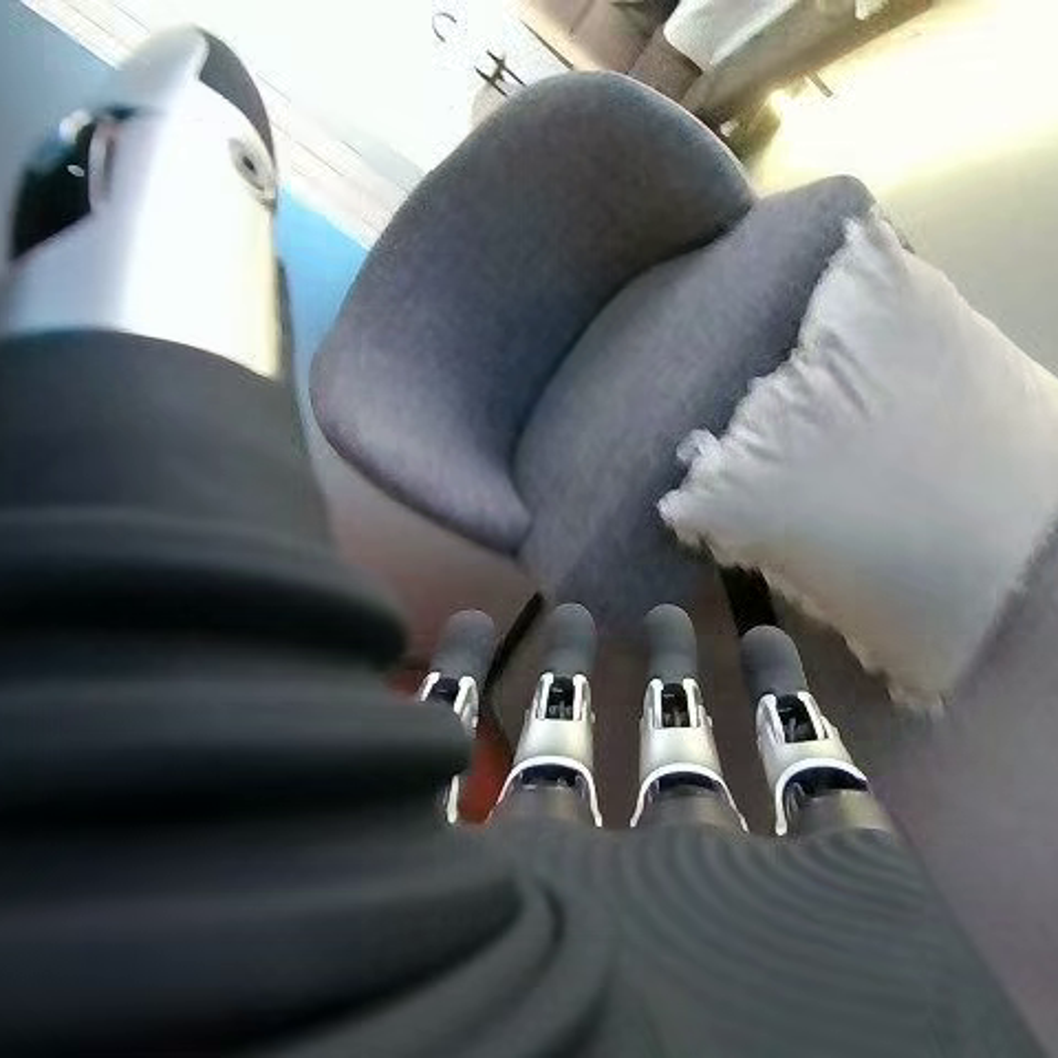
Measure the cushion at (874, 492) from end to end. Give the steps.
Real size: about 34.9 cm
Opposite edges: (796, 601), (993, 327)
Size in pixels = sqrt((993 - 796)^2 + (601 - 327)^2) = 337 px
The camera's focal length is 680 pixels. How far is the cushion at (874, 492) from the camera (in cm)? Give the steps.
Distance = focal length * real size / size in pixels = 680 * 34.9 / 337 = 70.4 cm
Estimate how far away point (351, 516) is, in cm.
146.3
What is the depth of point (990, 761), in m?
0.692
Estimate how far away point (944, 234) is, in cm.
116.5
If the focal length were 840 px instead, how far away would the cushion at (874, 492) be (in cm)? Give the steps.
Distance = focal length * real size / size in pixels = 840 * 34.9 / 337 = 87.0 cm
